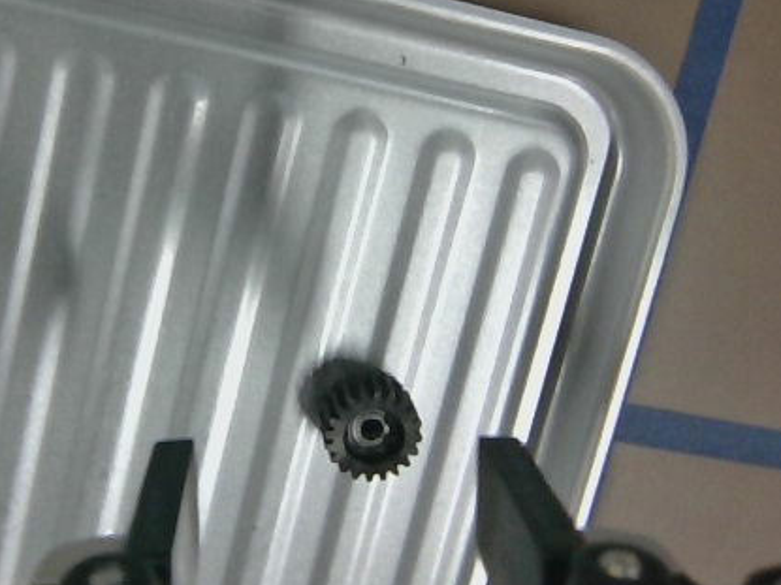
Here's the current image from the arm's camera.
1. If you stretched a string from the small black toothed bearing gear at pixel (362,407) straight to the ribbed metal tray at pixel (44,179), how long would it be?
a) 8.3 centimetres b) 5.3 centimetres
a
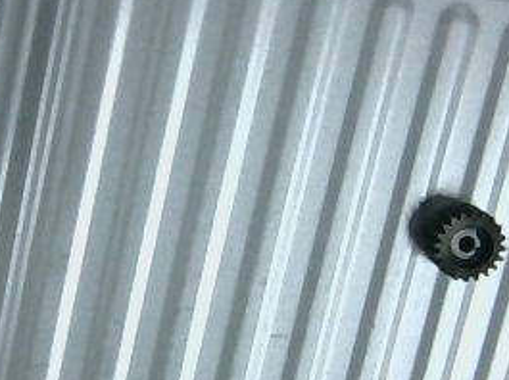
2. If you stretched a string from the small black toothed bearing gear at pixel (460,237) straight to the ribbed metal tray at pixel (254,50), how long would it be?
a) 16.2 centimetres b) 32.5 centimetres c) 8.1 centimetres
c
